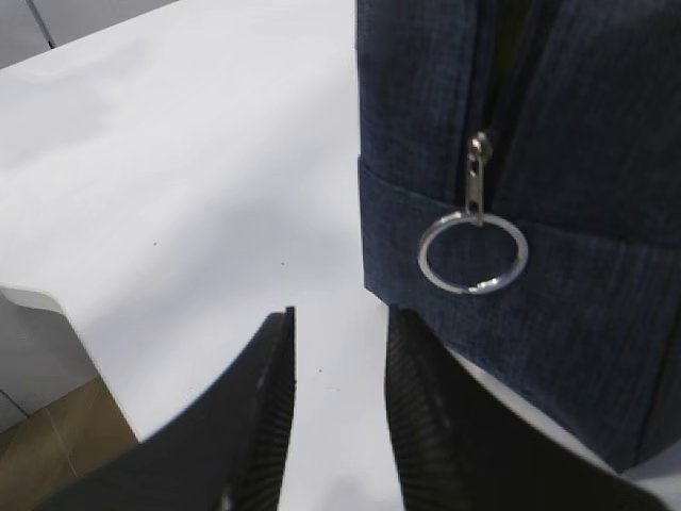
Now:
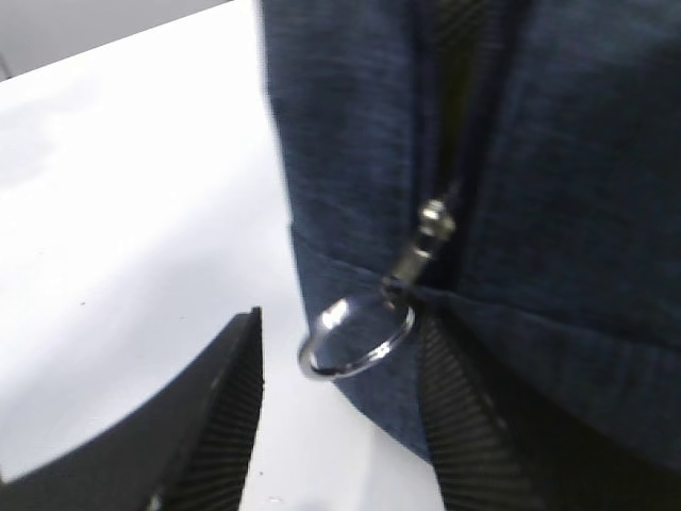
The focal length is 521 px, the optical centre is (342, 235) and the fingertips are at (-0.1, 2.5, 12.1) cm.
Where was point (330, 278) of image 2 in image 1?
[388, 201]
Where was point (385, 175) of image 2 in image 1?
[443, 114]
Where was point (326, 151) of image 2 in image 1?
[397, 96]
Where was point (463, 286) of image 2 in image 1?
[496, 206]
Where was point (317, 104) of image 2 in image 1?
[395, 58]
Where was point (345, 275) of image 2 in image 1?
[400, 198]
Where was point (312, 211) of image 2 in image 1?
[380, 145]
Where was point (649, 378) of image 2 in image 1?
[639, 270]
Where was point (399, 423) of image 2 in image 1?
[437, 323]
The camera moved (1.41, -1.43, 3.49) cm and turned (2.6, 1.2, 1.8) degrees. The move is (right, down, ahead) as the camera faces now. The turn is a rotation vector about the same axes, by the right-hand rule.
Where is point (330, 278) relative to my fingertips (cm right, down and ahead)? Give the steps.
In image 1: (388, 201)
Lens distortion: small
Without the rotation = (388, 201) rotated by (-2.6, -1.2, -1.8) degrees = (376, 223)
Parallax in y = 223 − 278 = -55 px
Pixels from centre = 223 − 235 = -12 px
Depth = (focal length × move down − pixels from centre × move ahead) / parallax = (521 × (-1.43) − (-12) × 3.49) / (-55) = (-745.03 − (-41.88)) / (-55) = -703.15 / (-55) = 12.8 cm
Right of the camera = (x − centre x) × depth / focal length = (330 − 342) × 12.8 / 521 = -0.3 cm
Down from the camera = (y − centre y) × depth / focal length = (278 − 235) × 12.8 / 521 = 1.1 cm
From the fingertips = (right, down, depth) − fingertips = (-0.3, 1.1, 12.8) − (-0.1, 2.5, 12.1) = (-0.2, -1.4, 0.7) cm
Between the fingers? maybe
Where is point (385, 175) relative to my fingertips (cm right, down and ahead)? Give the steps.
In image 1: (443, 114)
Lens distortion: small
Without the rotation = (443, 114) rotated by (-2.6, -1.2, -1.8) degrees = (427, 136)
Parallax in x = 427 − 385 = 42 px
Pixels from centre = 427 − 342 = 85 px
Depth = (focal length × move right − pixels from centre × move ahead) / parallax = (521 × 1.41 − 85 × 3.49) / 42 = (734.61 − 296.65) / 42 = 437.96 / 42 = 10.4 cm
Right of the camera = (x − centre x) × depth / focal length = (385 − 342) × 10.4 / 521 = 0.9 cm
Down from the camera = (y − centre y) × depth / focal length = (175 − 235) × 10.4 / 521 = -1.2 cm
From the fingertips = (right, down, depth) − fingertips = (0.9, -1.2, 10.4) − (-0.1, 2.5, 12.1) = (1.0, -3.7, -1.7) cm
Between the fingers? no
